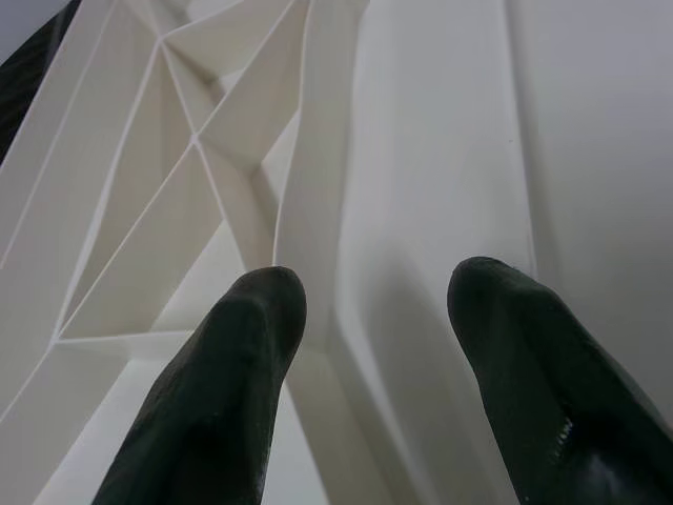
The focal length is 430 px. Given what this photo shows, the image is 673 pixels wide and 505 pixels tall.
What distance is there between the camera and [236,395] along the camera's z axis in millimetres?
59

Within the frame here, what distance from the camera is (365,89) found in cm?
17.6

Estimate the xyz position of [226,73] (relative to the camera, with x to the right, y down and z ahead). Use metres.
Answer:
(-0.059, -0.093, 0.222)

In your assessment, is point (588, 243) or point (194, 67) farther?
point (194, 67)

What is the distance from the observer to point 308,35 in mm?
175

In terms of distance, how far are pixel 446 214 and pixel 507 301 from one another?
0.059 m

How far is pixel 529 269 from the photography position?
0.112 metres

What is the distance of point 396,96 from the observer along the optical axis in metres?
0.162

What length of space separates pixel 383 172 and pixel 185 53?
0.468ft

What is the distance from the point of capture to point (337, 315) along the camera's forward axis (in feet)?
0.470

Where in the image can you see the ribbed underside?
[317,179]

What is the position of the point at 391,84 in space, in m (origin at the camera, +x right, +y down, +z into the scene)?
(0.020, -0.065, 0.166)

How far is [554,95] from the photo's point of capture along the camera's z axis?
129 millimetres

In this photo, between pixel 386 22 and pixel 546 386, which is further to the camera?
pixel 386 22

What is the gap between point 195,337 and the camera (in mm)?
69

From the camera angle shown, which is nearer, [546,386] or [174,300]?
[546,386]

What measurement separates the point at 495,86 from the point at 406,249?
60 millimetres

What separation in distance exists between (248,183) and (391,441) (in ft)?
0.396
